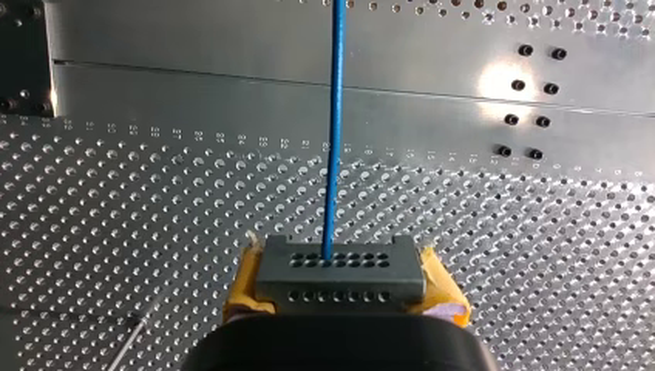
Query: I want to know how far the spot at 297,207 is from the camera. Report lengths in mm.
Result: 456 mm, roughly.
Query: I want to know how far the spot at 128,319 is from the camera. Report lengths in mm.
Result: 494 mm, roughly.
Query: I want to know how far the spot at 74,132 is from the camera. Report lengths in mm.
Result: 433 mm, roughly.
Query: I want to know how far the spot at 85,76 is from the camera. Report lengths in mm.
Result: 418 mm, roughly.
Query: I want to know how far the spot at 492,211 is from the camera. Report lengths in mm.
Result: 458 mm, roughly.
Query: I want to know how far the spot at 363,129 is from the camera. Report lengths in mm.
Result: 432 mm, roughly.
